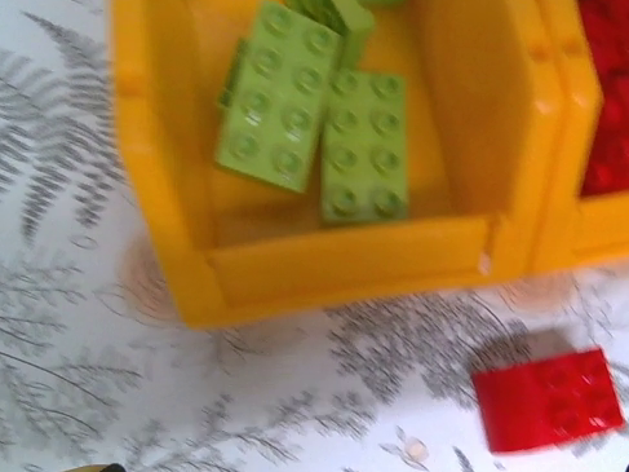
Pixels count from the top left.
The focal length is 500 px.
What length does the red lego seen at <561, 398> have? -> Approx. 5.0 centimeters.
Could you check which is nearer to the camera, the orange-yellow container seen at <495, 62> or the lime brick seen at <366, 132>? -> The orange-yellow container.
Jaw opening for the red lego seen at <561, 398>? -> Approx. 3.0 centimeters.
